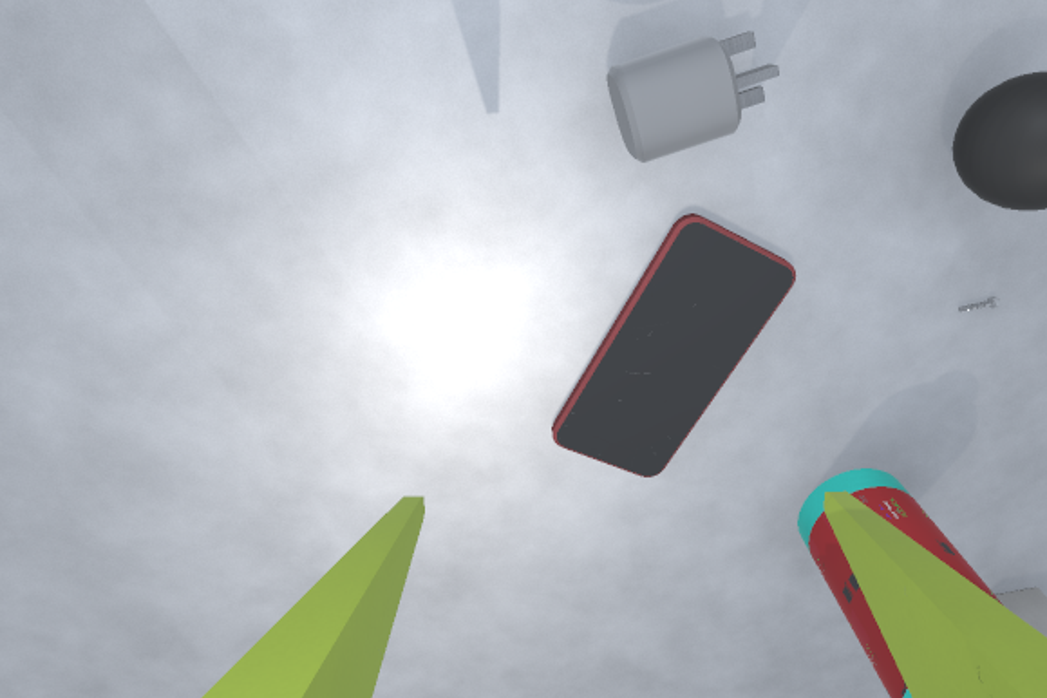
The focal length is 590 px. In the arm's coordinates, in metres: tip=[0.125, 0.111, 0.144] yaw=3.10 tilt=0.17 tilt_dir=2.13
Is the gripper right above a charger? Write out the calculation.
Charger: pixel (684, 94)
Where the gripper would land: (572, 272)
Error right in the image: about 0.040 m
Error up in the image: about 0.085 m
Image right, in the arm's axes = (cos(yaw), sin(yaw)) = (cos(3.10), sin(3.10)) = (-0.999, 0.042)
Image up, in the arm's axes = (-sin(yaw), cos(yaw)) = (-0.042, -0.999)
Move = error right * image right + error up * image up = 0.040 * (-0.999, 0.042) + 0.085 * (-0.042, -0.999) = (-0.044, -0.083) m
Target = tip + move = (0.125, 0.111) + (-0.044, -0.083) = (0.081, 0.028) m
Length of the move = sqrt((-0.044)^2 + (-0.083)^2) = 0.094 m
Lined up (within 0.02 m)? 0.094 >= 0.02, so no
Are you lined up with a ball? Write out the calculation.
Ball: pixel (1038, 140)
Where the gripper would land: (572, 272)
Error right in the image: about 0.175 m
Error up in the image: about 0.065 m
Image right, in the arm's axes = (cos(yaw), sin(yaw)) = (cos(3.10), sin(3.10)) = (-0.999, 0.042)
Image up, in the arm's axes = (-sin(yaw), cos(yaw)) = (-0.042, -0.999)
Move = error right * image right + error up * image up = 0.175 * (-0.999, 0.042) + 0.065 * (-0.042, -0.999) = (-0.178, -0.058) m
Target = tip + move = (0.125, 0.111) + (-0.178, -0.058) = (-0.053, 0.053) m
Length of the move = sqrt((-0.178)^2 + (-0.058)^2) = 0.187 m
Lined up (within 0.02 m)? 0.187 >= 0.02, so no
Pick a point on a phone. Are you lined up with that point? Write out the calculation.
Phone: pixel (673, 346)
Where the gripper would land: (572, 272)
Error right in the image: about 0.050 m
Error up in the image: about -0.039 m
Image right, in the arm's axes = (cos(yaw), sin(yaw)) = (cos(3.10), sin(3.10)) = (-0.999, 0.042)
Image up, in the arm's axes = (-sin(yaw), cos(yaw)) = (-0.042, -0.999)
Move = error right * image right + error up * image up = 0.050 * (-0.999, 0.042) + (-0.039) * (-0.042, -0.999) = (-0.048, 0.041) m
Target = tip + move = (0.125, 0.111) + (-0.048, 0.041) = (0.077, 0.152) m
Length of the move = sqrt((-0.048)^2 + 0.041^2) = 0.063 m
Lined up (within 0.02 m)? 0.063 >= 0.02, so no
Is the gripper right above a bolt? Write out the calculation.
Bolt: pixel (980, 304)
Where the gripper would land: (572, 272)
Error right in the image: about 0.212 m
Error up in the image: about -0.029 m
Image right, in the arm's axes = (cos(yaw), sin(yaw)) = (cos(3.10), sin(3.10)) = (-0.999, 0.042)
Image up, in the arm's axes = (-sin(yaw), cos(yaw)) = (-0.042, -0.999)
Move = error right * image right + error up * image up = 0.212 * (-0.999, 0.042) + (-0.029) * (-0.042, -0.999) = (-0.211, 0.038) m
Target = tip + move = (0.125, 0.111) + (-0.211, 0.038) = (-0.086, 0.149) m
Length of the move = sqrt((-0.211)^2 + 0.038^2) = 0.214 m
Lined up (within 0.02 m)? 0.214 >= 0.02, so no
